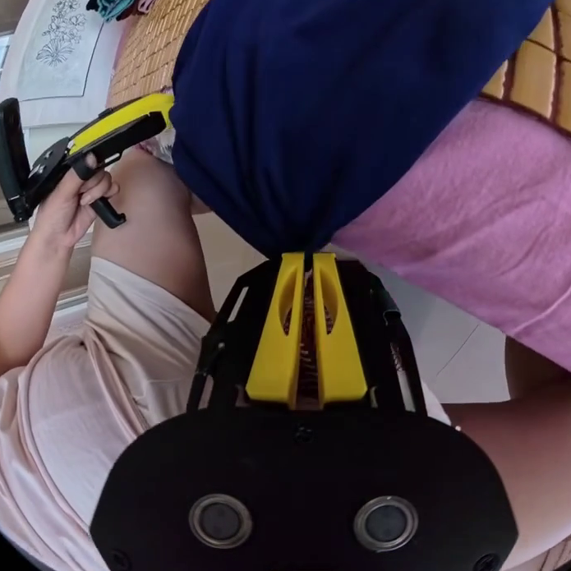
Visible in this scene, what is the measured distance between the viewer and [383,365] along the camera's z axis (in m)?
0.067

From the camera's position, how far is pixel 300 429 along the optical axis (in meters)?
0.050

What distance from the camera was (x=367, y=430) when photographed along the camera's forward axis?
0.048m

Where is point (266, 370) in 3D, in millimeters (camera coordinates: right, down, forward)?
(-6, 26, 69)

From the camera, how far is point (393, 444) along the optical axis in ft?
0.145

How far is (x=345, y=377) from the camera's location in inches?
2.58

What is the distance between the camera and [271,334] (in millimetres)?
79

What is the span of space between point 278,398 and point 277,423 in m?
0.012

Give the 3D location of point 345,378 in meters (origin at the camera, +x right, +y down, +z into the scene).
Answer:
(0.017, 0.028, 0.065)

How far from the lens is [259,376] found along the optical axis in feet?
0.223

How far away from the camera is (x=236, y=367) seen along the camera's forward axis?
0.070m

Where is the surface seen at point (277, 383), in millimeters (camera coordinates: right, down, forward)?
(-3, 29, 66)

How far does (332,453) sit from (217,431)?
0.089 ft

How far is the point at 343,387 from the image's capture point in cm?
6.3

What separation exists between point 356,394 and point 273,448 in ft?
0.092
